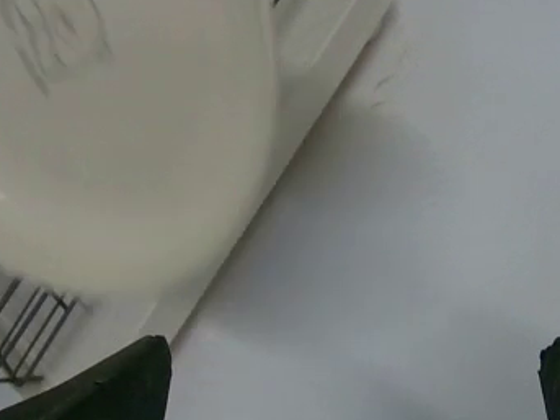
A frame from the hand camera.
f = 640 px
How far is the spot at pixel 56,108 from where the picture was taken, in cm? approx. 24.7 centimeters
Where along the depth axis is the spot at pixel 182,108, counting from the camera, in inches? approx. 8.6 inches
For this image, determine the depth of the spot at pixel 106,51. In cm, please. approx. 22.7 centimeters
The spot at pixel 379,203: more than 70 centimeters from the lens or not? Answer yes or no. no
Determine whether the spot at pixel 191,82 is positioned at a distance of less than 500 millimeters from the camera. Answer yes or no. yes
